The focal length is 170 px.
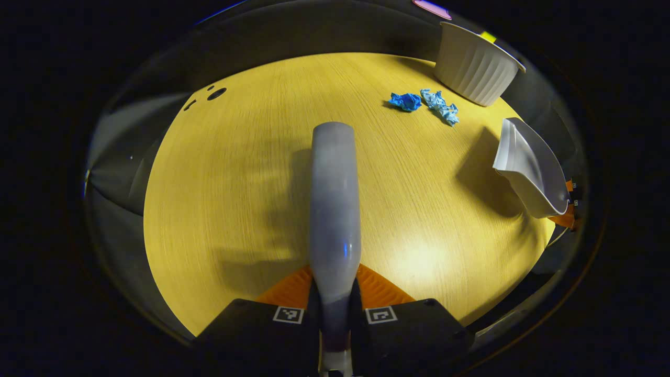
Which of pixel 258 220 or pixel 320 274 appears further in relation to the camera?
pixel 258 220

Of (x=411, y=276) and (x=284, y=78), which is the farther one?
(x=284, y=78)

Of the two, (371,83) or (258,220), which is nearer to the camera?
(258,220)

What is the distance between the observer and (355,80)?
233 mm

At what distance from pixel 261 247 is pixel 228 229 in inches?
1.75

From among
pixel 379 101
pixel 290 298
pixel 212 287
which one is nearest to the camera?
pixel 290 298

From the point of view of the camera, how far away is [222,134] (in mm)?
189

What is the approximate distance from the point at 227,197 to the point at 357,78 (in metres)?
0.30

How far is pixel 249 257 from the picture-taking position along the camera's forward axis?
0.446ft

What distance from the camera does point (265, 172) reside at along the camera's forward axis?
16.7 cm

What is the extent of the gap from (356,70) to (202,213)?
37.7cm

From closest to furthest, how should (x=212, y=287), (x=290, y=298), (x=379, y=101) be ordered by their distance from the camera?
(x=290, y=298)
(x=212, y=287)
(x=379, y=101)

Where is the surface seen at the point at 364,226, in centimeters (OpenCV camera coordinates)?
(2.8, 3.6, 14.9)

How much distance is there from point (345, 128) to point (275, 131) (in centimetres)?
10.4

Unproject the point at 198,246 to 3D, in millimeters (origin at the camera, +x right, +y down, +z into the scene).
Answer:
(-154, 70, 135)

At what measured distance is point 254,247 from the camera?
13.9 centimetres

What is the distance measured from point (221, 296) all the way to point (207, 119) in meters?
0.30

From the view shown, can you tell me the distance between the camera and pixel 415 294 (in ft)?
0.40

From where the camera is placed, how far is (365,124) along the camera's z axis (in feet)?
0.62

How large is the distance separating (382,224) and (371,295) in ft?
0.26

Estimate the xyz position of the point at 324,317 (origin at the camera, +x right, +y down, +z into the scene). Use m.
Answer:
(-0.006, 0.096, 0.083)

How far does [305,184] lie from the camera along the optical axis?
0.16m

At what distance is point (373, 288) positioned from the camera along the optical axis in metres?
0.09
